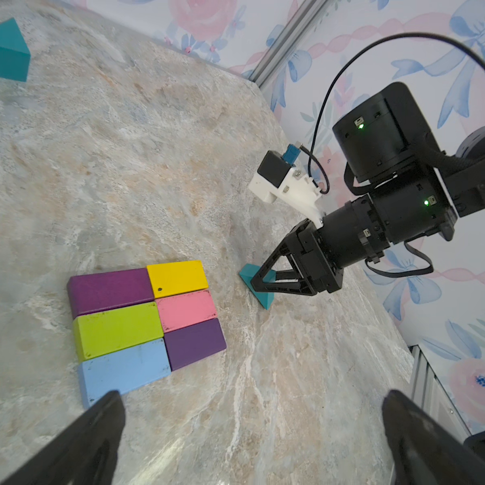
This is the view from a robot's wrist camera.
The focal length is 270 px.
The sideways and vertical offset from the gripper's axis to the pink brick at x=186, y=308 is 0.06 metres to the left and 0.08 metres down.
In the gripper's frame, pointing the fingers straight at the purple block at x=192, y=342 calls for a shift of 0.06 metres to the left and 0.10 metres down.
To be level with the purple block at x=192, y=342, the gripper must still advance 0.12 metres.
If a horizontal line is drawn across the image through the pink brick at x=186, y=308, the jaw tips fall below it.
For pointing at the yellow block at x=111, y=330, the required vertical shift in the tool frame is down.
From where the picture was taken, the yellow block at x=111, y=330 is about 0.21 metres away.
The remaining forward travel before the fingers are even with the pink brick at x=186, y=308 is 0.14 metres.
